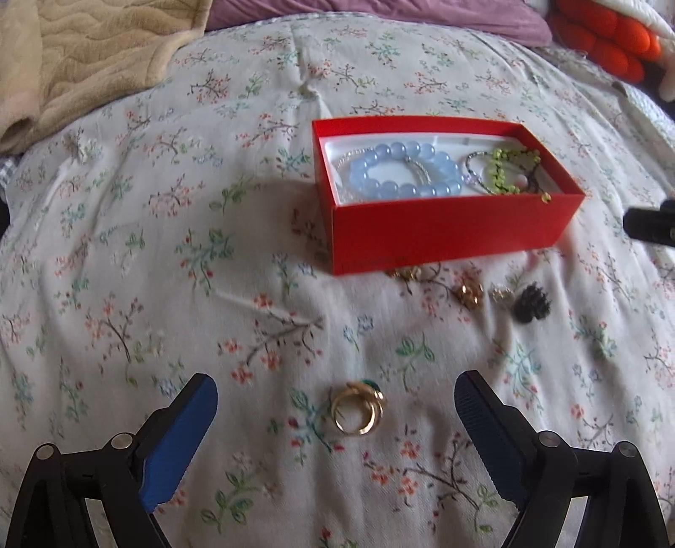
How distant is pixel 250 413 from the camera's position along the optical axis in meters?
0.145

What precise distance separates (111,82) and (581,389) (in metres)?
0.630

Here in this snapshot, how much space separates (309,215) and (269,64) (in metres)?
0.255

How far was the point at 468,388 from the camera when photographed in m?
0.096

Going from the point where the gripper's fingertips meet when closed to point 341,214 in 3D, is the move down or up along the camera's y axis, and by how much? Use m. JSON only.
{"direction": "up", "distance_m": 0.068}

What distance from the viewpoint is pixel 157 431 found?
0.071 meters

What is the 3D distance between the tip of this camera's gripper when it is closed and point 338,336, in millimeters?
38

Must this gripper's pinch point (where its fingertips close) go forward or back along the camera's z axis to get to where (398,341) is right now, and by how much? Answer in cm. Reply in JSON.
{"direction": "forward", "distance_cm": 4.0}

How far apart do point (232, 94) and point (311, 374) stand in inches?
13.30

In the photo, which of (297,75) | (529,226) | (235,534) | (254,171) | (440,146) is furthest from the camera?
(297,75)

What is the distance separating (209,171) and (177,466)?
22.9 centimetres

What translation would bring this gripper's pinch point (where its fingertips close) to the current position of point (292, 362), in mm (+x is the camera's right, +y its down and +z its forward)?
(-24, 7, 28)

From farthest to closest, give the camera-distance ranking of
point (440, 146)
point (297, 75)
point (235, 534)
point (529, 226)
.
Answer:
point (297, 75) → point (440, 146) → point (529, 226) → point (235, 534)

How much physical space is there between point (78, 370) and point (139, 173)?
0.193m

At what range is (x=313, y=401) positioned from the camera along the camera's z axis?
0.149m

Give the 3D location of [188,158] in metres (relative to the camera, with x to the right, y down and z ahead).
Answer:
(-0.139, -0.116, 0.246)

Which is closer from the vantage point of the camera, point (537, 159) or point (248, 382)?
point (248, 382)

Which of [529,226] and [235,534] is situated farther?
[529,226]

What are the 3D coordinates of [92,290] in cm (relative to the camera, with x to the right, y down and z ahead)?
(-19.2, 0.6, 18.5)

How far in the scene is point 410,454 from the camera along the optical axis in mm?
137

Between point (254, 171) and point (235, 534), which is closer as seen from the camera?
point (235, 534)

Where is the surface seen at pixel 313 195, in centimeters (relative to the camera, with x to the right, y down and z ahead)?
(-1.8, -6.6, 22.3)

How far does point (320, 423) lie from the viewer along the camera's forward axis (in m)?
0.144

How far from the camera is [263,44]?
12.83 inches

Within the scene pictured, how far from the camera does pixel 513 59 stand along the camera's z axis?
1.130 ft

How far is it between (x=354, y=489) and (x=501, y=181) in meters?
0.214

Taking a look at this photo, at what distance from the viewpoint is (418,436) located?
0.142 metres
